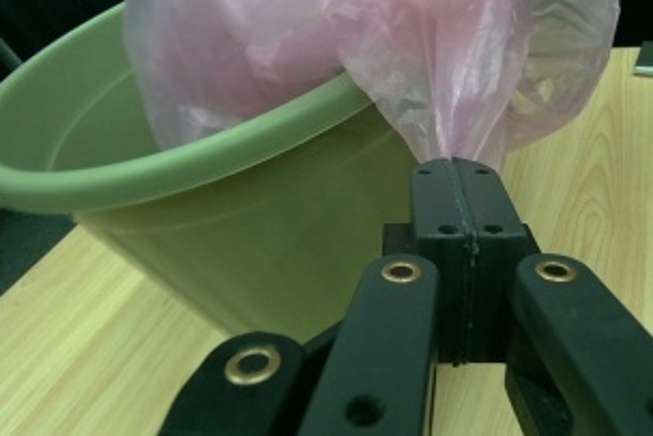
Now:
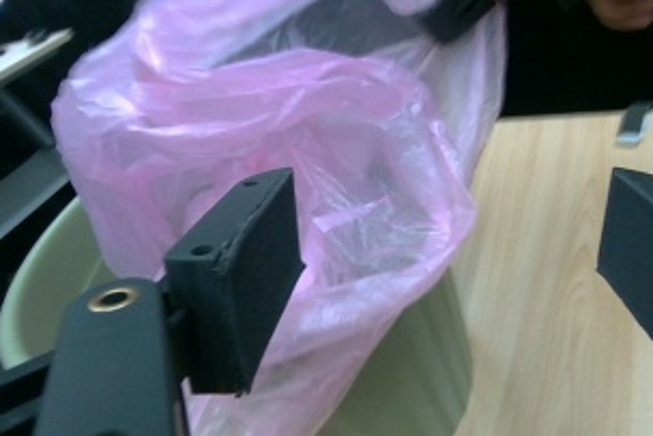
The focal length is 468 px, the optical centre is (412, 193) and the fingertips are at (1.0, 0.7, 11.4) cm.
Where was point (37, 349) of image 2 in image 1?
[16, 162]
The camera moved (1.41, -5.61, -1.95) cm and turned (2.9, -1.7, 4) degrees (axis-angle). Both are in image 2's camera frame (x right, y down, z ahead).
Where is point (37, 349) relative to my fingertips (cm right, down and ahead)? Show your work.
Match in image 1: (16, 162)
Lens distortion: small
Corrected for the turn = (16, 162) rotated by (-2.9, 1.7, -4) degrees = (39, 213)
Parallax in y = 213 - 349 = -136 px
Pixels from centre = 213 - 193 = 20 px
Depth = (focal length * move down - pixels from centre * move ahead) / parallax = (468 * (-5.61) - 20 * (-1.95)) / (-136) = (-2625.48 - (-39)) / (-136) = -2586.48 / (-136) = 19.0 cm
Right of the camera ~ -15.4 cm
Down from the camera ~ 6.4 cm
From the fingertips = (right, down, depth) - fingertips = (-15.4, 6.4, 19.0) - (1.0, 0.7, 11.4) = (-16.4, 5.7, 7.6) cm
Between the fingers? no
